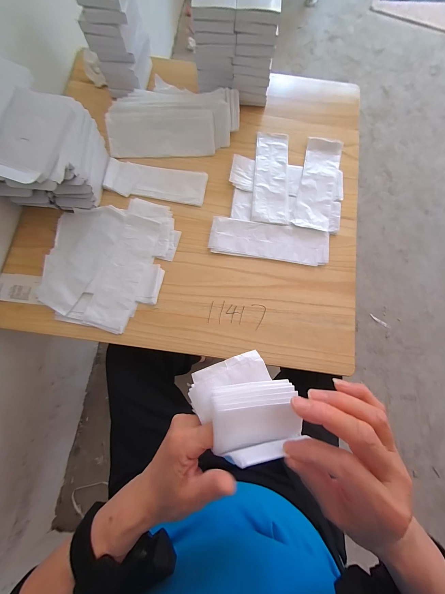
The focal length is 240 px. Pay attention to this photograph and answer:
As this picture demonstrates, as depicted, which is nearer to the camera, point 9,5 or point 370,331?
point 9,5

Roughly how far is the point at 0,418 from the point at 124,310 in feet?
1.40

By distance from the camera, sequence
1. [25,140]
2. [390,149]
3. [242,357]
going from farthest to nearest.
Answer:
[390,149] → [25,140] → [242,357]

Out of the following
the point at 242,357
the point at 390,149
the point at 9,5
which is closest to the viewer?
the point at 242,357

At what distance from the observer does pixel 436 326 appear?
37.68 inches

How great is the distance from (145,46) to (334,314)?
29.60 inches

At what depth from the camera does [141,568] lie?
8.84 inches

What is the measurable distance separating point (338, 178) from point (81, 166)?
1.825 feet

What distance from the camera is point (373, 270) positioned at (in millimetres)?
993

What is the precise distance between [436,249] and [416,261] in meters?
0.11

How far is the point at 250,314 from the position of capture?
1.651ft

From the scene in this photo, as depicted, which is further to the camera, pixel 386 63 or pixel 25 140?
pixel 386 63

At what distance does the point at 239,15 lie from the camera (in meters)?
0.45

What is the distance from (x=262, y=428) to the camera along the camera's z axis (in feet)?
0.71

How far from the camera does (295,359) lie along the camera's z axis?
19.22 inches

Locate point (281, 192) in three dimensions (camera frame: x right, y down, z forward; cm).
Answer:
(13.8, -24.3, 55.0)

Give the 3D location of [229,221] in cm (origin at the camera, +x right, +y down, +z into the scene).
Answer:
(1.6, -17.1, 53.4)

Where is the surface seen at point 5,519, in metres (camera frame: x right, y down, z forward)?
(-0.568, 0.584, 0.621)

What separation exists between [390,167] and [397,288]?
560 mm

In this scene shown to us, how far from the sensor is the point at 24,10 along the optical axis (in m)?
0.48

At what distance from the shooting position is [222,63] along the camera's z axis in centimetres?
51.4

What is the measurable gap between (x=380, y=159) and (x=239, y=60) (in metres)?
0.91
